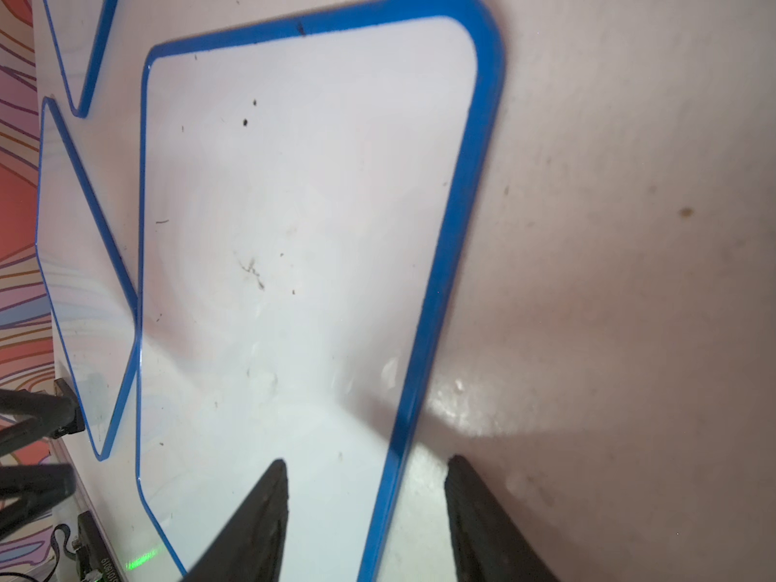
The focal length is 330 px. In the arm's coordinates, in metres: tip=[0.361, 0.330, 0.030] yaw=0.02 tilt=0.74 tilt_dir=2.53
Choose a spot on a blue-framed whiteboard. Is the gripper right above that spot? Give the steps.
Blue-framed whiteboard: at (88, 285)
Where the gripper would land: (410, 446)
Error right in the image: about -0.359 m
Error up in the image: about 0.043 m
Image right, in the arm's axes = (cos(yaw), sin(yaw)) = (cos(0.02), sin(0.02)) = (1.000, 0.020)
Image up, in the arm's axes = (-sin(yaw), cos(yaw)) = (-0.020, 1.000)
Move = error right * image right + error up * image up = -0.359 * (1.000, 0.020) + 0.043 * (-0.020, 1.000) = (-0.360, 0.036) m
New position = tip + move = (0.361, 0.330) + (-0.360, 0.036) = (0.001, 0.366) m
Length of the move = sqrt((-0.360)^2 + 0.036^2) = 0.362 m
Lined up (within 0.02 m)? 0.362 >= 0.02, so no
